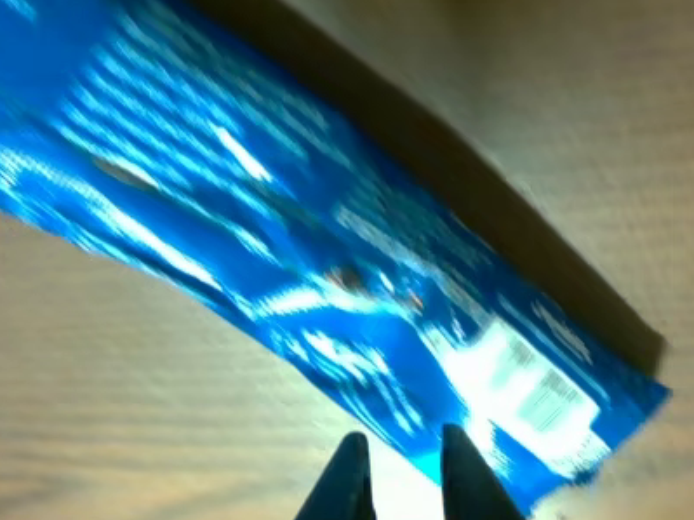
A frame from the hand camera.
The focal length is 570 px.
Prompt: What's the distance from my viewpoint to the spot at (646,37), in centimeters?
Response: 10.0

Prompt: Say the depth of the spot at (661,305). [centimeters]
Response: 13.0

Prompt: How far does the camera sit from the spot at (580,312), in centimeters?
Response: 13.4

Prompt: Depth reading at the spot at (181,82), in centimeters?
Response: 10.3

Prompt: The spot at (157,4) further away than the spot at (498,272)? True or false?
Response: false

